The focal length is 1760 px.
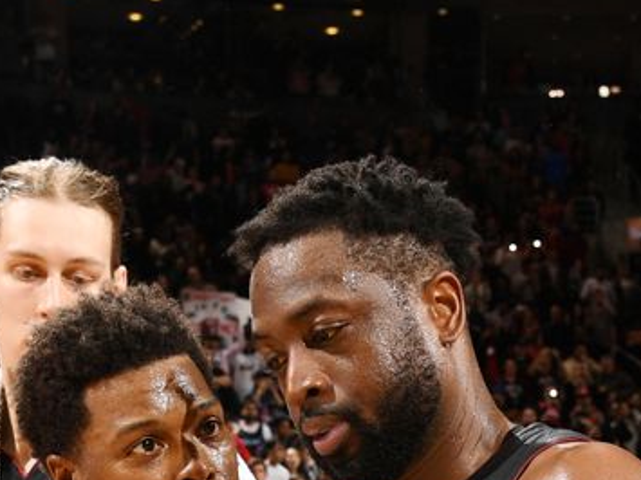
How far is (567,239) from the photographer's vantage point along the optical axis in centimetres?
2241

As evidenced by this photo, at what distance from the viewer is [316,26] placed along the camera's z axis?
95.8 ft

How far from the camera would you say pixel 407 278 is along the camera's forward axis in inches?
96.6

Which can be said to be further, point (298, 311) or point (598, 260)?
point (598, 260)

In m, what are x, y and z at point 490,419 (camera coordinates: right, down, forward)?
(0.24, 0.26, 2.49)

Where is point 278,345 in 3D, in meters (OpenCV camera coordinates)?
(-0.06, 0.15, 2.46)

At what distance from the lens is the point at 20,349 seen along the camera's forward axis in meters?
3.47

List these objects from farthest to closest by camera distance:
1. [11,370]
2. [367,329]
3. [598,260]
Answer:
[598,260], [11,370], [367,329]

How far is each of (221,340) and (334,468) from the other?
577 inches

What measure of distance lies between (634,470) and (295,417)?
0.50 m

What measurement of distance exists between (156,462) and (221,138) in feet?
71.9

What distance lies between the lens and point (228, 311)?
17.3 meters

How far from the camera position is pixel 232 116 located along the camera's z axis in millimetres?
26326

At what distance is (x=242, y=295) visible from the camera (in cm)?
1954

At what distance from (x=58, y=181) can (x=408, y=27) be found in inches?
1003

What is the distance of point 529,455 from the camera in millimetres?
2350

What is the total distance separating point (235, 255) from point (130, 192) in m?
19.4

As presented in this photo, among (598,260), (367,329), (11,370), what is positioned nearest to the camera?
(367,329)

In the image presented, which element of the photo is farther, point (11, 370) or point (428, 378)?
point (11, 370)

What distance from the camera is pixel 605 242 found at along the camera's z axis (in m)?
24.1

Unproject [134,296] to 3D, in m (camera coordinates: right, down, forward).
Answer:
(-0.31, 0.09, 2.90)

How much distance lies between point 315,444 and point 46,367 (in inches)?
22.5

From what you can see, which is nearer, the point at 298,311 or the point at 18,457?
the point at 298,311
